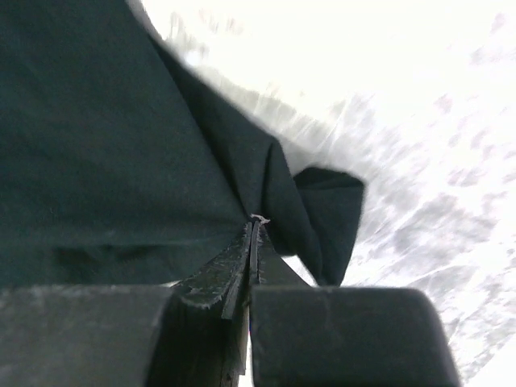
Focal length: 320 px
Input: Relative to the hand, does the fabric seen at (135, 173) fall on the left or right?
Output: My answer: left.
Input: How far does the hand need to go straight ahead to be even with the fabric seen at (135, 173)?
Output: About 48 millimetres along the axis.
